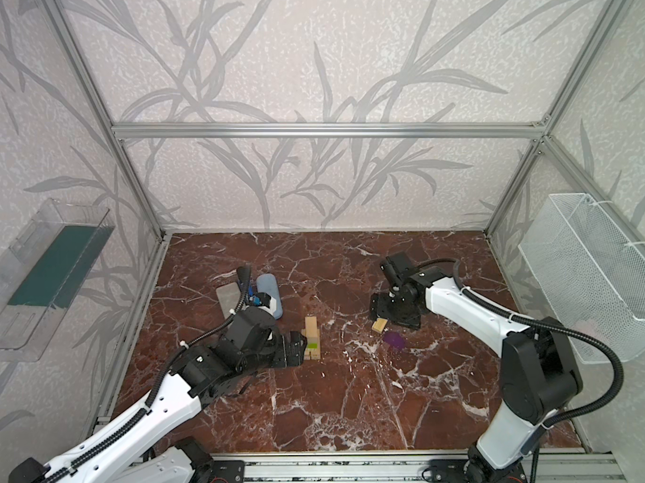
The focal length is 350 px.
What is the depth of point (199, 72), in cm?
87.0
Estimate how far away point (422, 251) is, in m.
1.191
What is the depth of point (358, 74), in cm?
87.9
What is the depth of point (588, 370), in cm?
85.6
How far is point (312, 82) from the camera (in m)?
0.895
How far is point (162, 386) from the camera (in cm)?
49.5
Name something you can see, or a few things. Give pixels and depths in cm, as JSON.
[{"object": "purple block", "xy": [395, 339], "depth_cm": 95.5}, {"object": "aluminium front rail", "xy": [300, 476], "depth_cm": 76.8}, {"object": "green sheet in bin", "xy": [63, 271], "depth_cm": 64.7}]
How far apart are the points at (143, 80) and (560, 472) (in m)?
1.357
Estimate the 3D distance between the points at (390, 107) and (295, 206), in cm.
43.7
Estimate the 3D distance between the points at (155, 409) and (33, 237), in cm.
50.9
